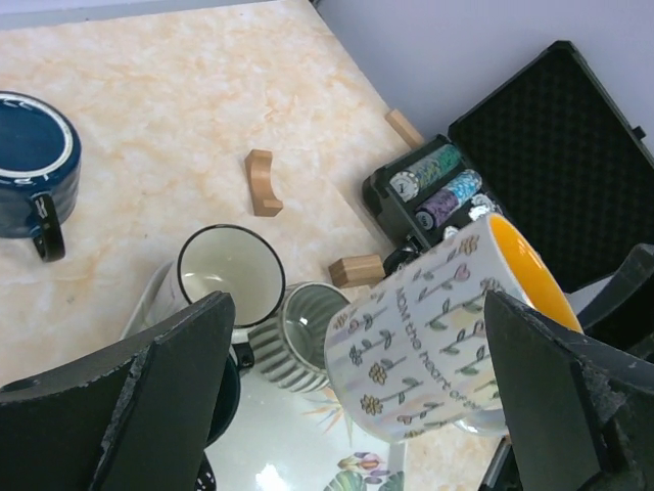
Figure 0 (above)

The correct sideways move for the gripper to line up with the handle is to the left.
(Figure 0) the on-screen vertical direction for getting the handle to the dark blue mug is up
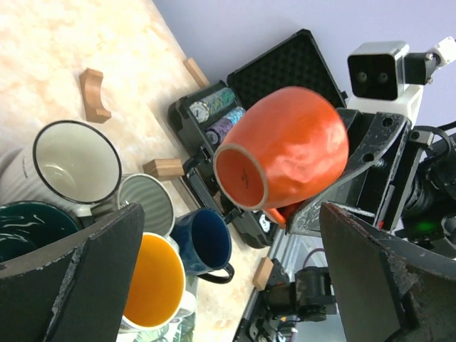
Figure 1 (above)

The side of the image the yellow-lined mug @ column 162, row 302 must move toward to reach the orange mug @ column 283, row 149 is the right.
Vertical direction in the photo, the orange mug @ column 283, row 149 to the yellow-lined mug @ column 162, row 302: down.
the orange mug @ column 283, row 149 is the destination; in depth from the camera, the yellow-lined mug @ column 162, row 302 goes closer
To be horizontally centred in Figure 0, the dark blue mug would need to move right.
